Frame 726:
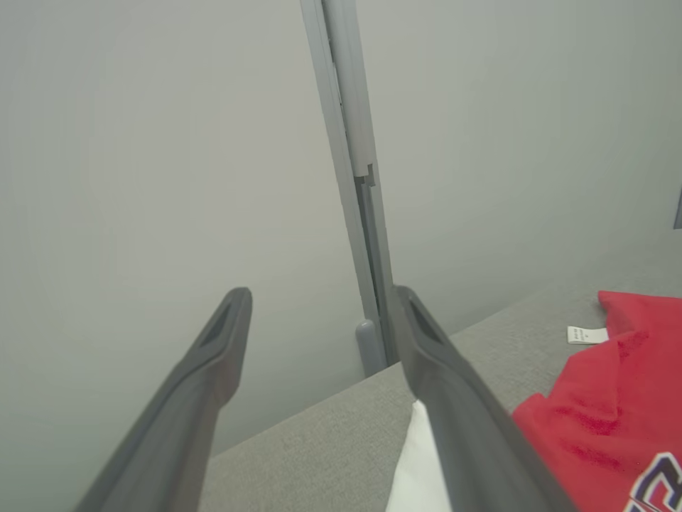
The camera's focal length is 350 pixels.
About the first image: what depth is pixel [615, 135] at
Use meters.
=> 0.745 m
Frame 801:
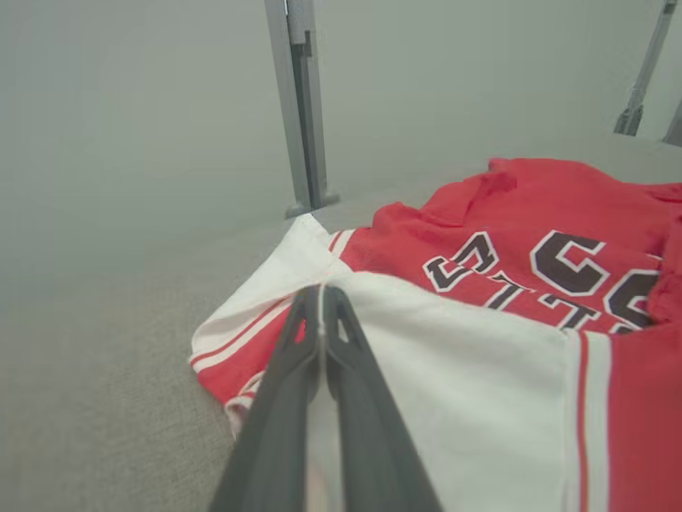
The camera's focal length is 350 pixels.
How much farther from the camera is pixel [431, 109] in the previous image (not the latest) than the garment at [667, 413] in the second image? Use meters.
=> 0.415 m
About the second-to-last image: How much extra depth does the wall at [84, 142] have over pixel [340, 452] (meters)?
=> 0.106 m
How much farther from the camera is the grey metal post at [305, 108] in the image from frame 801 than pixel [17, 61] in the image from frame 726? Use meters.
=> 0.258 m
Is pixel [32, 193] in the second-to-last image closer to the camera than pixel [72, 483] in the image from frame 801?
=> No
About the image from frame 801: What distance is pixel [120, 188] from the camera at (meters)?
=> 0.480 m
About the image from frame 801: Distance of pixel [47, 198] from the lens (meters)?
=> 0.439 m
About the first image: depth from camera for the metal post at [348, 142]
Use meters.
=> 0.516 m
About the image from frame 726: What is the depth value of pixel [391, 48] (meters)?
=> 0.490 m
